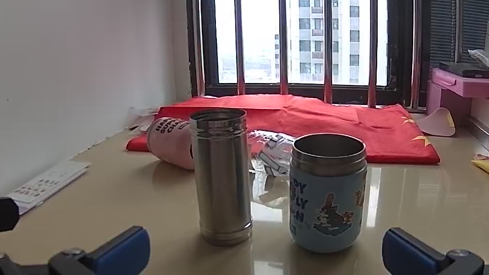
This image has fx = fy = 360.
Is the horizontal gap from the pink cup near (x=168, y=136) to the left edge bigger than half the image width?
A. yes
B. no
B
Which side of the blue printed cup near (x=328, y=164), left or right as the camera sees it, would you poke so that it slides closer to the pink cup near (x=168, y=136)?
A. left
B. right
B
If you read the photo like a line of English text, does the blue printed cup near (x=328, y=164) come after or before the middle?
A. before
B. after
B
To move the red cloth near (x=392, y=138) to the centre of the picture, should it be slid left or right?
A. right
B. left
B
